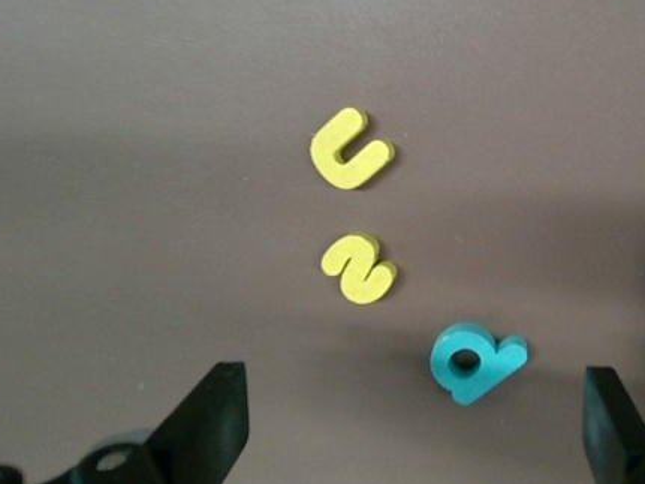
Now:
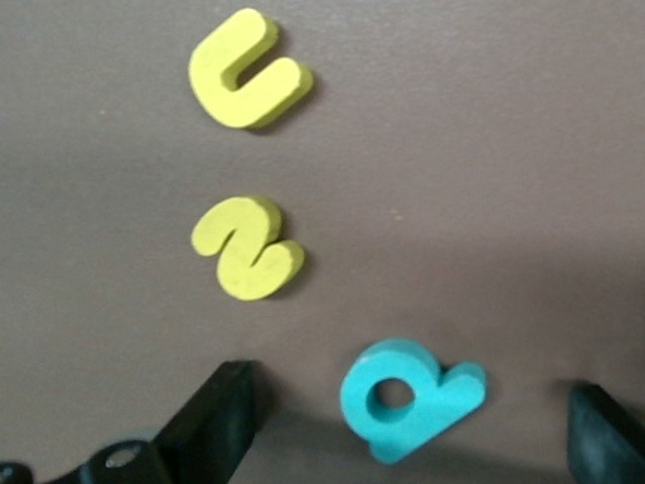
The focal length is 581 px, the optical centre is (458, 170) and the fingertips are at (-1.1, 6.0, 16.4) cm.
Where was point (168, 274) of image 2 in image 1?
[305, 289]
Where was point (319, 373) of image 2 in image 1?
[415, 348]
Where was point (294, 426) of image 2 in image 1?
[399, 384]
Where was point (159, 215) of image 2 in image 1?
[295, 249]
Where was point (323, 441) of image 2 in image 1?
[419, 393]
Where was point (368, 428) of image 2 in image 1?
[450, 383]
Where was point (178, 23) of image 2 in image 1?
[297, 116]
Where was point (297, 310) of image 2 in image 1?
[396, 308]
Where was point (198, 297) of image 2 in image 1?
[328, 304]
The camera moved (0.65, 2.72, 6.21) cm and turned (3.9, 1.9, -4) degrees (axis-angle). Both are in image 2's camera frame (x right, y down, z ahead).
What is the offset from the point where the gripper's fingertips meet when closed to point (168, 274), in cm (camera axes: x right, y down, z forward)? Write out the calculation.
Match in image 1: (305, 289)
Lens distortion: small
Without the rotation = (305, 289) rotated by (-3.9, -1.9, 4) degrees = (272, 320)
Disparity in x = 272 - 168 = 104 px
Pixels from centre = 272 - 458 = -186 px
Depth = (focal length × move right - pixels from centre × move ahead) / disparity = (581 × 0.65 - (-186) × 6.21) / 104 = (377.65 - (-1155.06)) / 104 = 1532.71 / 104 = 14.7 cm
Right of the camera = (x - centre x) × depth / focal length = (168 - 458) × 14.7 / 581 = -7.3 cm
Down from the camera = (y - centre y) × depth / focal length = (274 - 170) × 14.7 / 581 = 2.6 cm
From the fingertips = (right, down, depth) - fingertips = (-7.3, 2.6, 14.7) - (-1.1, 6.0, 16.4) = (-6.2, -3.4, -1.7) cm
Between the fingers? no
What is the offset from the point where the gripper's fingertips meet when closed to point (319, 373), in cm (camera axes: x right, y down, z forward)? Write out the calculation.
Match in image 1: (415, 348)
Lens distortion: small
Without the rotation = (415, 348) rotated by (-3.9, -1.9, 4) degrees = (380, 389)
Disparity in x = 380 - 319 = 61 px
Pixels from centre = 380 - 458 = -78 px
Depth = (focal length × move right - pixels from centre × move ahead) / disparity = (581 × 0.65 - (-78) × 6.21) / 61 = (377.65 - (-484.38)) / 61 = 862.03 / 61 = 14.1 cm
Right of the camera = (x - centre x) × depth / focal length = (319 - 458) × 14.1 / 581 = -3.4 cm
Down from the camera = (y - centre y) × depth / focal length = (373 - 170) × 14.1 / 581 = 4.9 cm
From the fingertips = (right, down, depth) - fingertips = (-3.4, 4.9, 14.1) - (-1.1, 6.0, 16.4) = (-2.3, -1.1, -2.3) cm
Between the fingers? maybe
